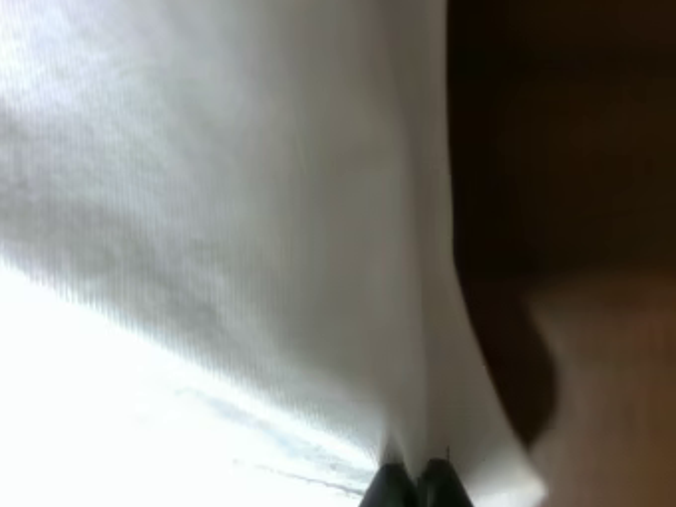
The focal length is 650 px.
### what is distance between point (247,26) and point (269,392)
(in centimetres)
Just about 5.8 cm.

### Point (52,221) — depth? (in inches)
4.0 in.

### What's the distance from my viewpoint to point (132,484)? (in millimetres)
Approximately 130 mm.

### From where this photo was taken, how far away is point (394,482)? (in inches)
Somewhere near 3.3 in.

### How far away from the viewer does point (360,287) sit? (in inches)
Approximately 3.9 in.

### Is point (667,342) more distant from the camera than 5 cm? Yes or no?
yes

